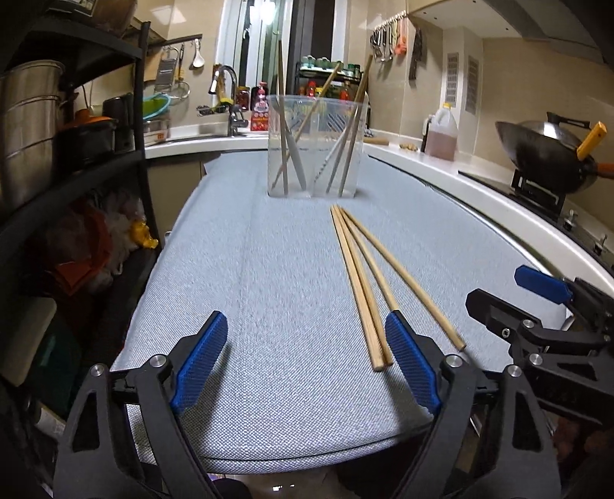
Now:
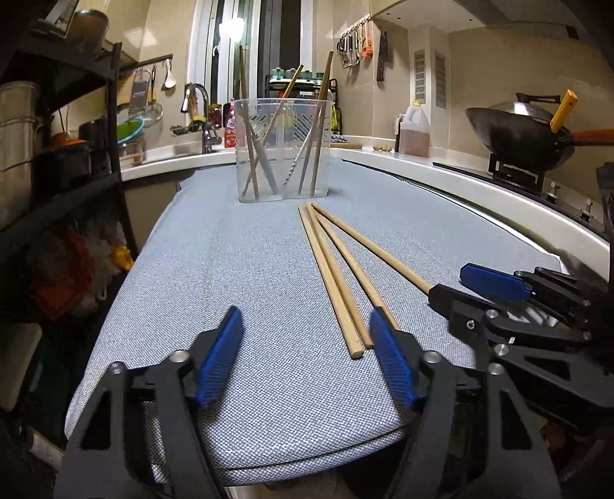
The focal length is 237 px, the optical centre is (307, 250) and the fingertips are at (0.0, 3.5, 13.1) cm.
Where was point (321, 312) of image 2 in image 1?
[348, 324]
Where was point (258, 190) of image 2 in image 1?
[287, 185]
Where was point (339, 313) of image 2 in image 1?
[366, 325]
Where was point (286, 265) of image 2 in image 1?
[316, 273]
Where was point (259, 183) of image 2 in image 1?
[289, 178]
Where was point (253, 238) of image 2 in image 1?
[284, 240]
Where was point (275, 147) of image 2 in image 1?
[308, 137]
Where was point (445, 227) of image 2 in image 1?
[463, 244]
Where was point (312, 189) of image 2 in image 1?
[340, 189]
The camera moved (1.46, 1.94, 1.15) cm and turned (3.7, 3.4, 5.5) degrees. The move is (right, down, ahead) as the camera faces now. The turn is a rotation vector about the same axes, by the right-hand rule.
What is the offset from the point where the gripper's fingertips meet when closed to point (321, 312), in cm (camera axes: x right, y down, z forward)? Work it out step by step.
Match in image 1: (348, 324)
Lens distortion: small
With the camera's turn undone = (348, 324) rotated by (-3.7, -3.4, -5.5) degrees = (342, 337)
Shift in y = 337 - 312 = 25 px
Pixels from centre = 337 - 250 = 87 px
Depth = (focal length × move down - pixels from centre × move ahead) / shift = (237 × 1.94 - 87 × 1.15) / 25 = (459.78 - 100.05) / 25 = 359.73 / 25 = 14.4 cm
Right of the camera = (x - centre x) × depth / focal length = (321 - 307) × 14.4 / 237 = 0.9 cm
Down from the camera = (y - centre y) × depth / focal length = (312 - 250) × 14.4 / 237 = 3.8 cm
Offset = (right, down, depth) - fingertips = (0.9, 3.8, 14.4) - (0.0, 3.5, 13.1) = (0.9, 0.3, 1.3) cm
Would closing now pinch that exact spot? maybe
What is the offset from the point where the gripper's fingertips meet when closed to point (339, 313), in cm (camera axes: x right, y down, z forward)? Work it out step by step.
Match in image 1: (366, 325)
Lens distortion: too large to triangulate
Depth ≈ 13.0 cm
Right of the camera ≈ 1.8 cm
Down from the camera ≈ 3.6 cm
Offset = (right, down, depth) - fingertips = (1.8, 3.6, 13.0) - (0.0, 3.5, 13.1) = (1.8, 0.1, -0.1) cm
Would closing now pinch that exact spot? yes
